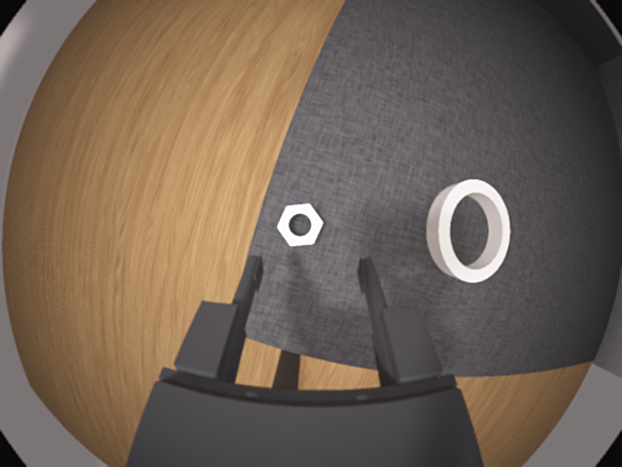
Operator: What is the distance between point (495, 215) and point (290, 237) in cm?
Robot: roughly 21 cm
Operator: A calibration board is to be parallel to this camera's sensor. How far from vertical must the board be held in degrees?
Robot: roughly 89 degrees
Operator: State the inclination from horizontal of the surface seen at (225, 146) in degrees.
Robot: roughly 0 degrees
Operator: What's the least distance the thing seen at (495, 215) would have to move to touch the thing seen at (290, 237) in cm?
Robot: roughly 10 cm
